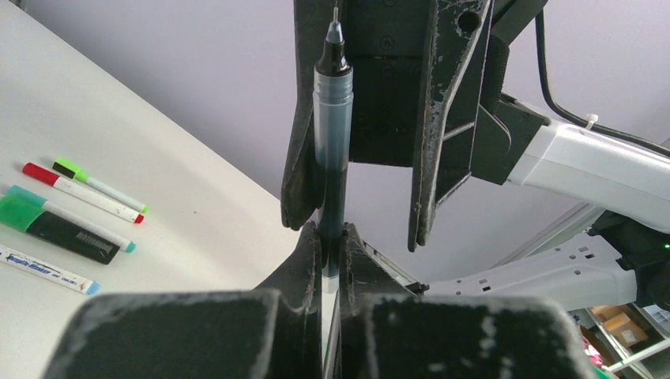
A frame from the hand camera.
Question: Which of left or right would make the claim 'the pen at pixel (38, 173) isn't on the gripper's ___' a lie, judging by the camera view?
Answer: left

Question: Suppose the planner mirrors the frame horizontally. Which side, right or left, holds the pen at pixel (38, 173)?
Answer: right

